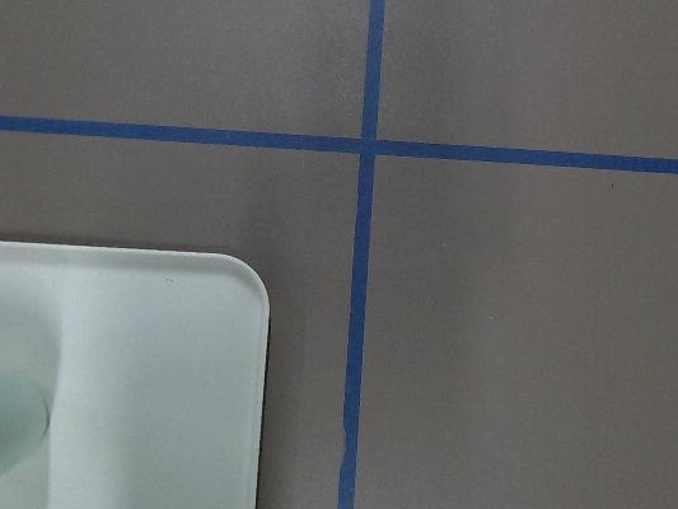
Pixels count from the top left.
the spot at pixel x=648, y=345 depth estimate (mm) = 371
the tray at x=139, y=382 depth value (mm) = 368
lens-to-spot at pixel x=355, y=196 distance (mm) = 385
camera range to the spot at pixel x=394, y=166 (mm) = 387
